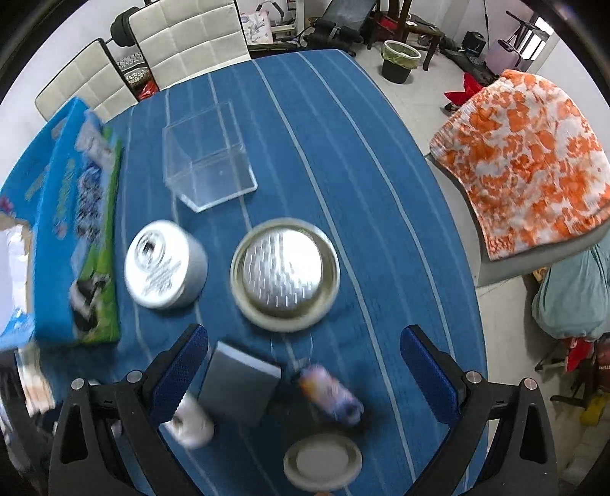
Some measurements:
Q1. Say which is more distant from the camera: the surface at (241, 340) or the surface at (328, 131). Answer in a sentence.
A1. Ranking the surface at (241, 340) and the surface at (328, 131) by depth, the farther comes out as the surface at (328, 131).

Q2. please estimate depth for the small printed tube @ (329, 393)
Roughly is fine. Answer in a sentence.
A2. From the lens, the small printed tube @ (329, 393) is about 6 inches away.

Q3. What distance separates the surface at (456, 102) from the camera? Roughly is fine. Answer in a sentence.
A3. Looking through the camera, the surface at (456, 102) is about 37 inches away.

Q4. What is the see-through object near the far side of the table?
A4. A clear plastic box

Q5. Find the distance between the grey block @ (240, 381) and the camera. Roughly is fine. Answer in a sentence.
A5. The grey block @ (240, 381) has a depth from the camera of 6 inches.

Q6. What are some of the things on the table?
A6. Clear plastic box, white round container, metal dish, grey block

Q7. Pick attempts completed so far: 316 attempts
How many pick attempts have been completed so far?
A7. 316 pick attempts have been completed so far.

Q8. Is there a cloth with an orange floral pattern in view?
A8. Yes, over a chair

